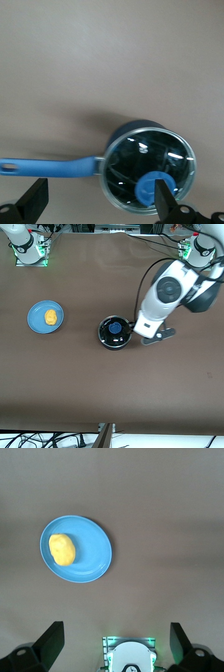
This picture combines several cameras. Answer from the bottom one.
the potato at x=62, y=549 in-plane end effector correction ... 16.3 centimetres to the left; 5.2 centimetres up
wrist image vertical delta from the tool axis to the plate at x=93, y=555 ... 3.3 centimetres up
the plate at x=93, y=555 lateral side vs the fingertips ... left
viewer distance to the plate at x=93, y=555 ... 51.8 centimetres
